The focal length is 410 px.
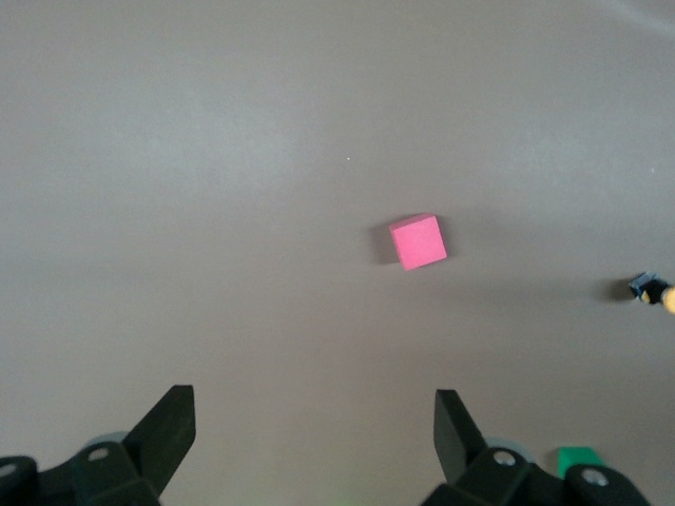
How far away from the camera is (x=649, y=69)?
552 mm

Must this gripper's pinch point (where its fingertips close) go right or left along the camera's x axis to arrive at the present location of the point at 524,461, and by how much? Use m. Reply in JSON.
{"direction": "right", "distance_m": 0.057}

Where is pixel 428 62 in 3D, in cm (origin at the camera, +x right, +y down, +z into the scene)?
(12.2, -26.9, 56.2)

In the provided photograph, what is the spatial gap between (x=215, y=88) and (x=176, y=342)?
39.4 cm

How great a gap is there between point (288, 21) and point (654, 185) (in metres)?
0.566

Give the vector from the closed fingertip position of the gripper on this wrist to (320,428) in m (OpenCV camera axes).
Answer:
(-0.024, 0.219, 0.507)

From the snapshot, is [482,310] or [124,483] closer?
[124,483]

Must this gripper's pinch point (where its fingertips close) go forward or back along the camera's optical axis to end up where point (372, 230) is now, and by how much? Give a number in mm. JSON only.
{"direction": "forward", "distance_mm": 443}

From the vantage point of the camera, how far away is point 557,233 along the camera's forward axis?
598 mm

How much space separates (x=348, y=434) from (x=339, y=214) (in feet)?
1.188

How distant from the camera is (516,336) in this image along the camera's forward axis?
2.063 feet

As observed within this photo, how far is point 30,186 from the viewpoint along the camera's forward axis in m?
0.616

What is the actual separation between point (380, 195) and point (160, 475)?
1.674 ft

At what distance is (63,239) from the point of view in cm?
63.0

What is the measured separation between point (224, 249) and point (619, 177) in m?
0.587

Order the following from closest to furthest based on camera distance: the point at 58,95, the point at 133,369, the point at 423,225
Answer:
1. the point at 423,225
2. the point at 58,95
3. the point at 133,369

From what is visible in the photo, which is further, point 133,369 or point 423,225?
point 133,369

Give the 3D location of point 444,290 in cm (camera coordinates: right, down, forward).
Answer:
(15.7, 5.0, 62.0)

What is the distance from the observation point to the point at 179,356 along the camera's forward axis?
658 mm

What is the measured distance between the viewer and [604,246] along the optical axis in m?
0.598

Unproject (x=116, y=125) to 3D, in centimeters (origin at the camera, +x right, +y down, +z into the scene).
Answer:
(-32.9, -19.3, 59.5)

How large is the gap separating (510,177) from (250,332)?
456mm

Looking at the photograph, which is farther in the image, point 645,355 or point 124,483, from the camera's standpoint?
point 645,355

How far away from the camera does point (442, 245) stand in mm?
550

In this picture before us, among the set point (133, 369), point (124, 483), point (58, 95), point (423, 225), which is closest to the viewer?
point (124, 483)

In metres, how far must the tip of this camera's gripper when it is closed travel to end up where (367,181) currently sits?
0.467

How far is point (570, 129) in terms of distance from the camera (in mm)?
570
